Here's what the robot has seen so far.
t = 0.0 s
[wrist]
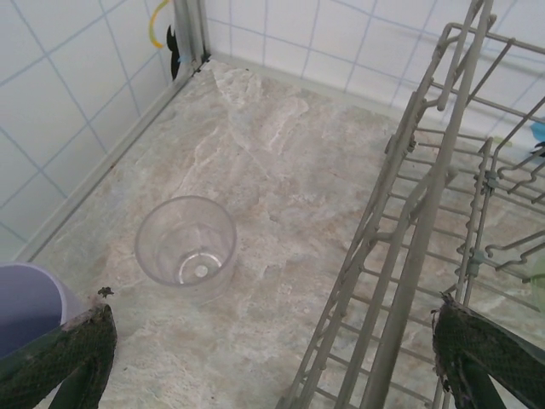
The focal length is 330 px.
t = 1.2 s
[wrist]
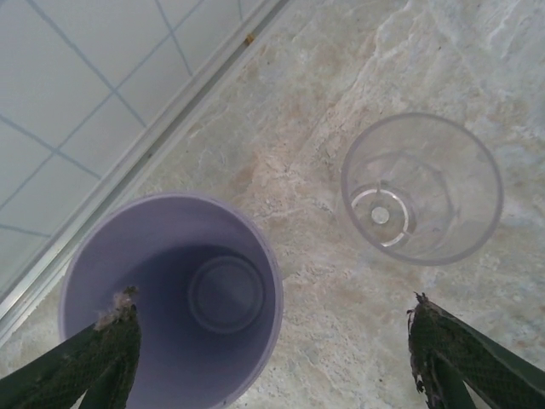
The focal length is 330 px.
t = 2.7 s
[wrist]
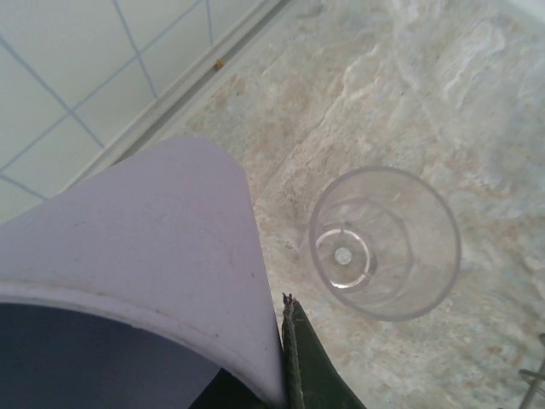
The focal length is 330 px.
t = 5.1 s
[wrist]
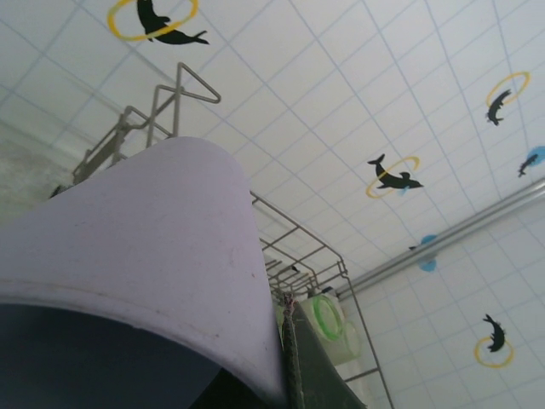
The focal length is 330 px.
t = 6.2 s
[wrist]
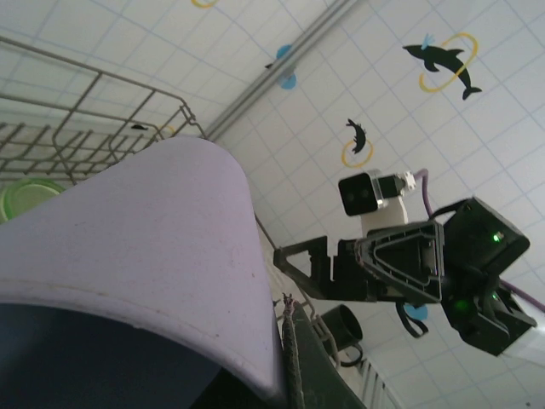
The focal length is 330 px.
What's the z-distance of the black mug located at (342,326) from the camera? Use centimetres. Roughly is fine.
66 centimetres
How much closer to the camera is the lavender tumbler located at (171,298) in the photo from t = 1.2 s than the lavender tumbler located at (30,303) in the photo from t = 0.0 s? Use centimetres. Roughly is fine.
4 centimetres
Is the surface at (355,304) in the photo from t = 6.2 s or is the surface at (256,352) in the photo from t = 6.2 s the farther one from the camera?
the surface at (355,304) in the photo from t = 6.2 s
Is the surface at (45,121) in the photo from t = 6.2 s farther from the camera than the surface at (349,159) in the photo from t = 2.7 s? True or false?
true
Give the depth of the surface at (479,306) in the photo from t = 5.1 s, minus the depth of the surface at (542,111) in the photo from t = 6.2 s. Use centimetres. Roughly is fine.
15 centimetres
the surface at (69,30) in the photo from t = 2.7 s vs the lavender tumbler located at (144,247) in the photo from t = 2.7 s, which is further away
the surface at (69,30) in the photo from t = 2.7 s
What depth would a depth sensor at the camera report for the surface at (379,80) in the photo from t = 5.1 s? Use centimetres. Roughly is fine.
53 centimetres
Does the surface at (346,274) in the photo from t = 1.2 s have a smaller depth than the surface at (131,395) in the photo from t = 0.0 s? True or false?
true
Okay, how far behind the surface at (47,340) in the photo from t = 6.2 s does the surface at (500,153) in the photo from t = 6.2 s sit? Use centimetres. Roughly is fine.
61 centimetres
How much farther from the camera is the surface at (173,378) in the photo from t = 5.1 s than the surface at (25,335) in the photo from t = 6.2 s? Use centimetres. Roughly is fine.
2 centimetres
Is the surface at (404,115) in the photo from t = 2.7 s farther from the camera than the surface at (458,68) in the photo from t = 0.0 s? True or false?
true
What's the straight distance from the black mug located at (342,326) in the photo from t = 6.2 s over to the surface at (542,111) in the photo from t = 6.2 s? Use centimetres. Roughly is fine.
59 centimetres
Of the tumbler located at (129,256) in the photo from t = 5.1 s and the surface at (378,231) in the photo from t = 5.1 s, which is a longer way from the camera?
the surface at (378,231) in the photo from t = 5.1 s
